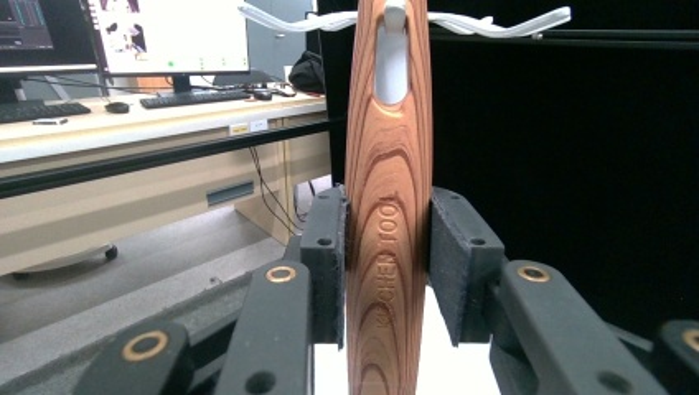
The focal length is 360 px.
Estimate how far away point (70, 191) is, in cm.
115.6
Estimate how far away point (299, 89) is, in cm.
180.6
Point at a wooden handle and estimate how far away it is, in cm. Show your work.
Position in the image: (389, 129)
Edges: (350, 197), (427, 197)
Size in pixels = 427 - 350 = 77 px
Actual size ~ 2.2 cm
Depth = focal length * actual size / size in pixels = 360 * 2.2 / 77 = 10.3 cm
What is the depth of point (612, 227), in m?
0.891
